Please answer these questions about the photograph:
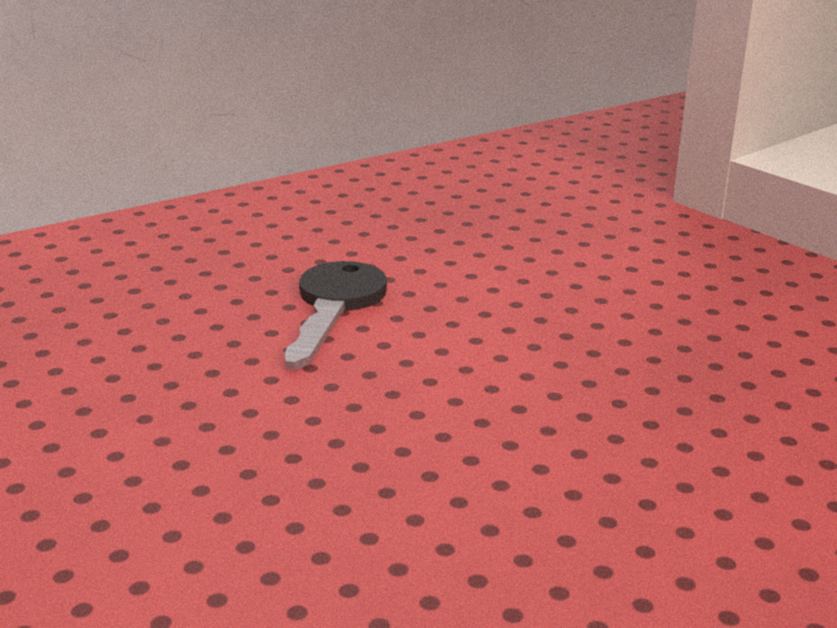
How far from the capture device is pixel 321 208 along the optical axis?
291 millimetres

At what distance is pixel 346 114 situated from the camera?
558 millimetres

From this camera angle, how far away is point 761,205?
0.908ft

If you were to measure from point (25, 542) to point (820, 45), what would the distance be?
22.7 cm

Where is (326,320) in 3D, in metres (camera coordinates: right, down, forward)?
(-0.019, 0.001, 0.231)

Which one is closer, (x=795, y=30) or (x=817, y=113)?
(x=795, y=30)

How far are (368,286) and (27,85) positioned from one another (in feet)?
0.933

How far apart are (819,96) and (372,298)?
14.0cm

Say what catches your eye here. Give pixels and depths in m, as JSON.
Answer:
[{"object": "key", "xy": [330, 302], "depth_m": 0.238}]

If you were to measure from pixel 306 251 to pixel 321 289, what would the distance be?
27 mm

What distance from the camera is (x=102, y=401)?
207 mm

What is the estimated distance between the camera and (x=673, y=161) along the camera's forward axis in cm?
32.5

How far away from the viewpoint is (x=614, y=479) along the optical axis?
0.186m

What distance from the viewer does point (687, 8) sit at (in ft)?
2.163

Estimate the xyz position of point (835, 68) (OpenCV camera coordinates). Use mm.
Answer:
(111, -65, 296)

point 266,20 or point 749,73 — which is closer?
point 749,73

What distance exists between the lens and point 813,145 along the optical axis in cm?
29.1

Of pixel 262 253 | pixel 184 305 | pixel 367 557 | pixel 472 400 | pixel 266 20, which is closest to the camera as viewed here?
pixel 367 557
